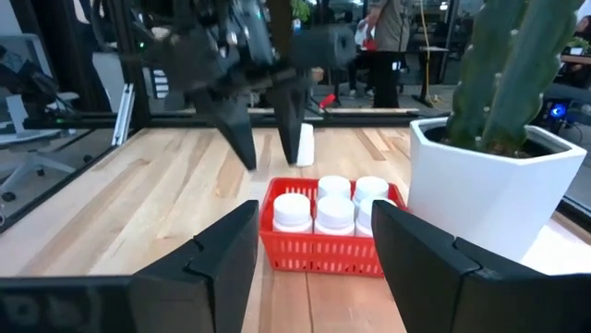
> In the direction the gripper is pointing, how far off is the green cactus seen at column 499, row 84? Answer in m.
0.152 metres
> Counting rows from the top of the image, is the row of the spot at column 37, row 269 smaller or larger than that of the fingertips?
larger
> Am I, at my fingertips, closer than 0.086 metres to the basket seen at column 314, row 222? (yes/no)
no
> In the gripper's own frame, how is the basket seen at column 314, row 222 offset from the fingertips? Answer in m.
right 0.008 metres, down 0.099 metres, forward 0.160 metres
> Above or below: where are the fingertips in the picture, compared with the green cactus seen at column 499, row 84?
below
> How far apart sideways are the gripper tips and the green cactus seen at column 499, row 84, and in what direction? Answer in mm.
right 153 millimetres
